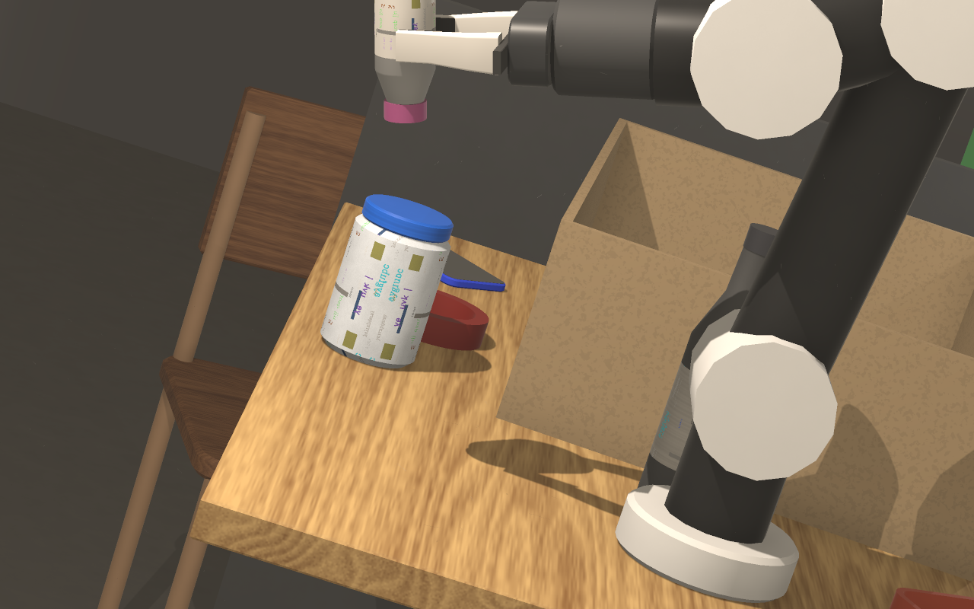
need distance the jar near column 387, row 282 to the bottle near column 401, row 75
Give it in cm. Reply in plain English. They're about 33 cm apart.
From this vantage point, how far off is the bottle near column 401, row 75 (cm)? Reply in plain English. 181 cm, roughly.
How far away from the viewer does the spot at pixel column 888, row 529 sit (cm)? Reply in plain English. Maybe 207 cm.
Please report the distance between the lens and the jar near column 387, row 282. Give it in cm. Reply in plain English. It's about 210 cm away.
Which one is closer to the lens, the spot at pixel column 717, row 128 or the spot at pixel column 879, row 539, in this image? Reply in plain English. The spot at pixel column 879, row 539 sits closer.
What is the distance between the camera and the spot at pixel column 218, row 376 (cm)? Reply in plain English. Close to 358 cm.
